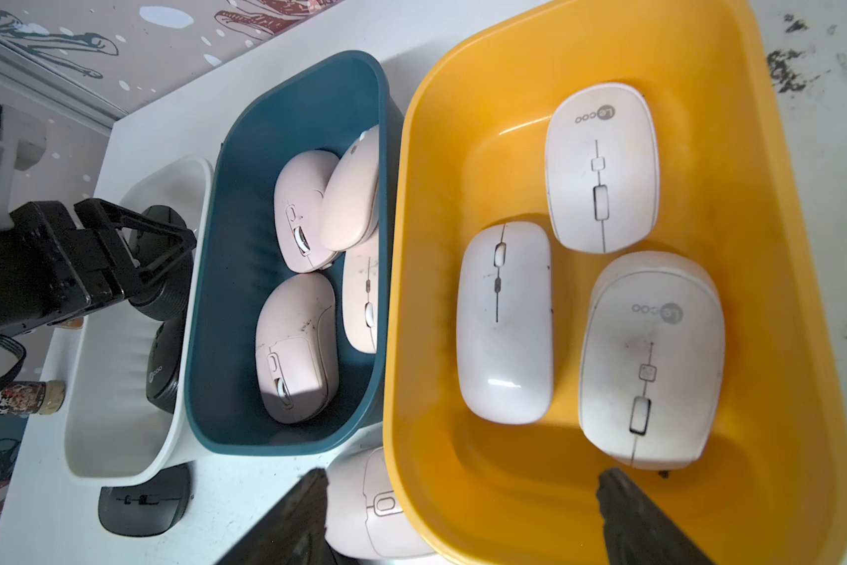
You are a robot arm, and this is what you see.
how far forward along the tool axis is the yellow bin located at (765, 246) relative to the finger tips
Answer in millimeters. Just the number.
60

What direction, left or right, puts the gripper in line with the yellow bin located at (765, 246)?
right

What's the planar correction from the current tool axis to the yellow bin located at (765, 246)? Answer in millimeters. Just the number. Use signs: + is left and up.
-114, +46

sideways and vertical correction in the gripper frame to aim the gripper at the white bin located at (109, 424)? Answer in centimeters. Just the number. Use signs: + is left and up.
+31.9, -14.2

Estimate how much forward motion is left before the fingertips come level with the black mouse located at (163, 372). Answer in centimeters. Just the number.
16.9

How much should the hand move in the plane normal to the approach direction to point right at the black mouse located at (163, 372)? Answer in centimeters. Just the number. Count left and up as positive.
+26.6, -10.0

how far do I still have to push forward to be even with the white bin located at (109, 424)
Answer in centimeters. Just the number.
15.3

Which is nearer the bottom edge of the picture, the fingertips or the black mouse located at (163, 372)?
the fingertips

